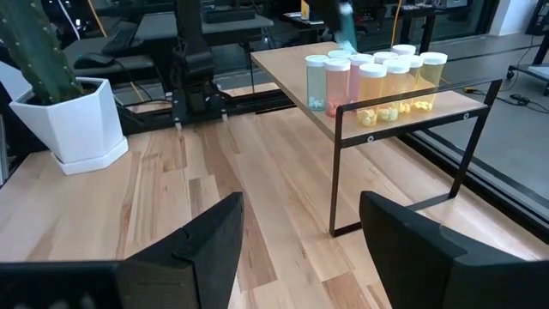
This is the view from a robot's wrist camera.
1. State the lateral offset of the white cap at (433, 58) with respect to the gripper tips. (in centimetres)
15cm to the right
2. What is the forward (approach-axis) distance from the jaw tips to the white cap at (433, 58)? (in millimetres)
212mm
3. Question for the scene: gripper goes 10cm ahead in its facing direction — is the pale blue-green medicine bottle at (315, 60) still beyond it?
yes
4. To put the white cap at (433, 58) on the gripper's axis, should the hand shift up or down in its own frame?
up
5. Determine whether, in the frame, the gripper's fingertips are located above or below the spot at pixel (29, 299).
above
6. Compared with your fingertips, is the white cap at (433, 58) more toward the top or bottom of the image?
top
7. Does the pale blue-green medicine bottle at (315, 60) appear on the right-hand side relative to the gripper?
yes
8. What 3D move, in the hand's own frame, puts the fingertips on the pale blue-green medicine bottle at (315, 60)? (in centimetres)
3cm to the right; 4cm up; 23cm forward
